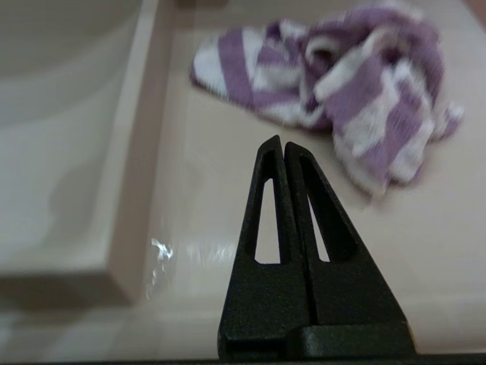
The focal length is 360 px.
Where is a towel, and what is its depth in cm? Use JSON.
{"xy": [341, 76], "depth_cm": 26.2}
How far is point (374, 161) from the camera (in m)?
0.26
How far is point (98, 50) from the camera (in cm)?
40.3
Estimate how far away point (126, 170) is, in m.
0.23
